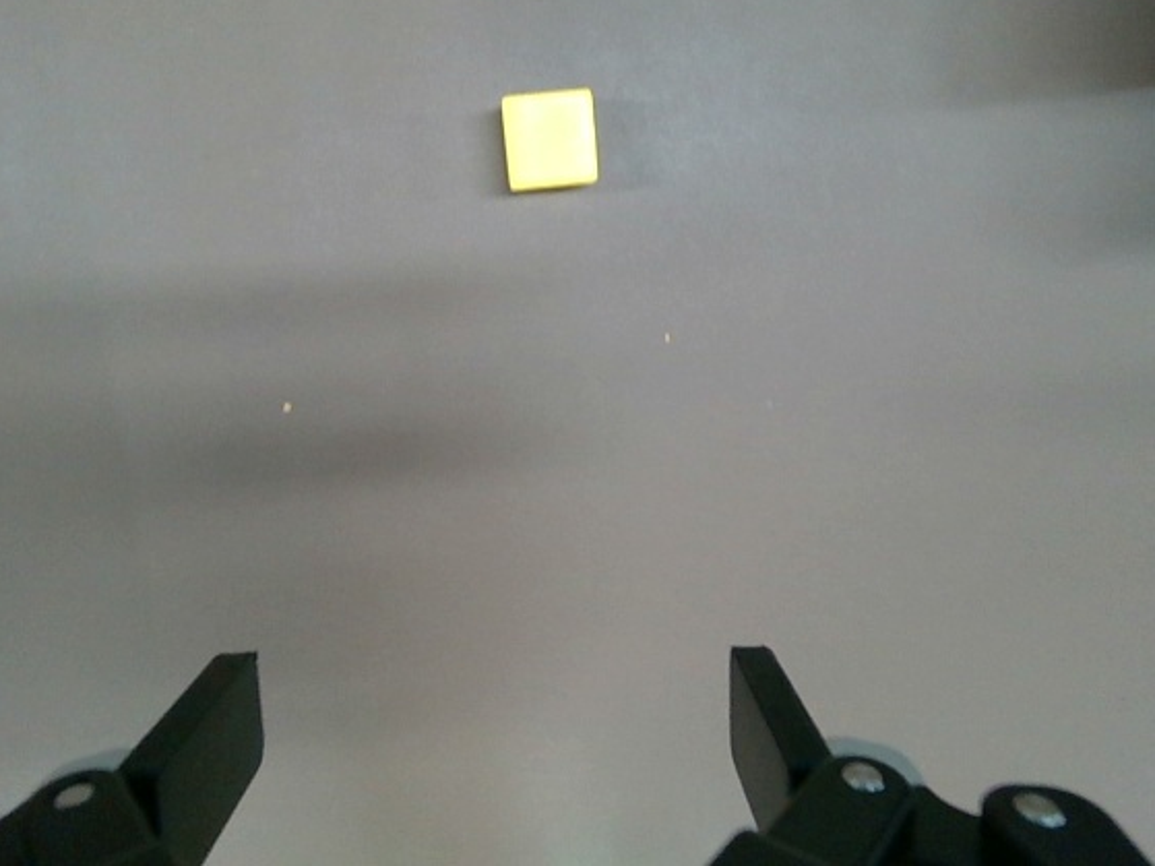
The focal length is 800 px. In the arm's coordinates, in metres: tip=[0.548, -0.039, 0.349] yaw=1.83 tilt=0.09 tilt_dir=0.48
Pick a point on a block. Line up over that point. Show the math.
Block: pixel (550, 141)
Where the gripper would land: (514, 354)
Error right in the image ≈ 0.024 m
Error up in the image ≈ 0.127 m
Image right, in the arm's axes = (cos(yaw), sin(yaw)) = (cos(1.83), sin(1.83)) = (-0.256, 0.967)
Image up, in the arm's axes = (-sin(yaw), cos(yaw)) = (-0.967, -0.256)
Move = error right × image right + error up × image up = 0.024 × (-0.256, 0.967) + 0.127 × (-0.967, -0.256) = (-0.129, -0.009) m
Goal = tip + move = (0.548, -0.039) + (-0.129, -0.009) = (0.419, -0.048) m
Length of the move = √((-0.129)² + (-0.009)²) = 0.129 m
Lined up already (within 0.02 m)? 0.129 ≥ 0.02, so no
